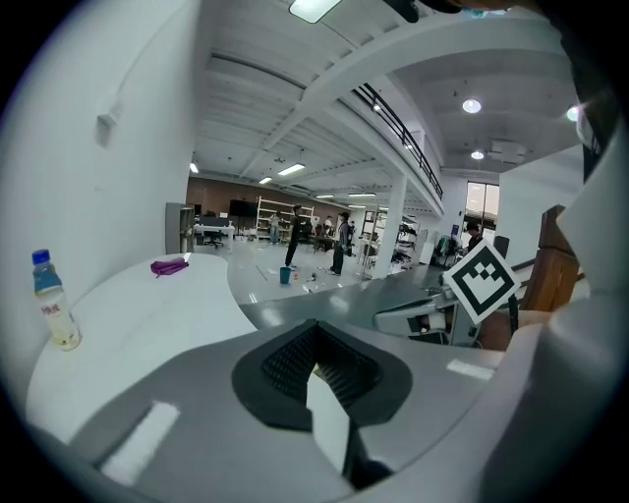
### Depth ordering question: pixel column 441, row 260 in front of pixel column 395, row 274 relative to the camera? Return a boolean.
false

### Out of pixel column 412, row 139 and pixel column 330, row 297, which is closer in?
pixel column 330, row 297

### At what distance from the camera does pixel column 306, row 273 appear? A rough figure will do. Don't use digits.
three hundred fifty centimetres

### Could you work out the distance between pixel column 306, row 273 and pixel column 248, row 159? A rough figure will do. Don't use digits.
three hundred fifty-seven centimetres

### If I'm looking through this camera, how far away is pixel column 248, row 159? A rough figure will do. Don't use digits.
three hundred sixty-six centimetres

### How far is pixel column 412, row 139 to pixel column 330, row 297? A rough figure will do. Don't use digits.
four hundred forty-two centimetres

